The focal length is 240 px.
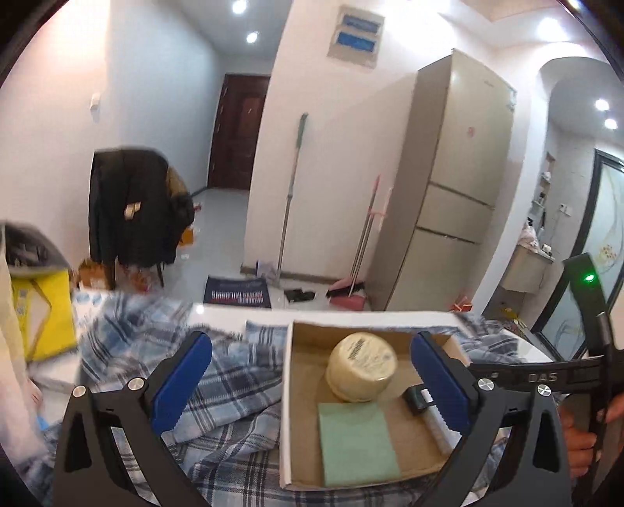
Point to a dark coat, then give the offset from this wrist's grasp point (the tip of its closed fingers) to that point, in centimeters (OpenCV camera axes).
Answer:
[133,211], offset (-90.6, -30.0, 81.7)

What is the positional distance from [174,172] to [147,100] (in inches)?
52.91

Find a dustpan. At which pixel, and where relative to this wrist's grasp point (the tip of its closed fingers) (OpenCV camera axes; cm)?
(347, 298), offset (24.0, 20.3, 145.5)

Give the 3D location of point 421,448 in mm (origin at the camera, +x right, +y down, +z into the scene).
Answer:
(113, 191, 173)

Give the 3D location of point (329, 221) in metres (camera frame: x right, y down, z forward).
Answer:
(0.121, -0.282, 1.605)

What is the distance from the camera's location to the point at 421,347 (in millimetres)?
99

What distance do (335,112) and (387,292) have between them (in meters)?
1.181

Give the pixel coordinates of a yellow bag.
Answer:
[41, 312]

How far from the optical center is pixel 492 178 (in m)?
1.018

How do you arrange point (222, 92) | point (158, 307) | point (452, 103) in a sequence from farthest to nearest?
point (222, 92) → point (452, 103) → point (158, 307)

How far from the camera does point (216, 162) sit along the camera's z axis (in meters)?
3.689

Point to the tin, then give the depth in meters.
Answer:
(363,367), 0.214 meters

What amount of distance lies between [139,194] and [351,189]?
4.204 feet

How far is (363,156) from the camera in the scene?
1425 mm

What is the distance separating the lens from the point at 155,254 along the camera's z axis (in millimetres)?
1124

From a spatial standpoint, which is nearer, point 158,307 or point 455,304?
point 158,307

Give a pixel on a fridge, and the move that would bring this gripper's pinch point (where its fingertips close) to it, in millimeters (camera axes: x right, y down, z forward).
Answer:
(456, 179), offset (758, -471, 903)

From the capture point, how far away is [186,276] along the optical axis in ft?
5.091

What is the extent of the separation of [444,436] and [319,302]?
1427 millimetres

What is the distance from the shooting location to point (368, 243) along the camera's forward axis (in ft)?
5.552

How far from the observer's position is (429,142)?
1049 mm

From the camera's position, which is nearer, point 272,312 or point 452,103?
point 272,312
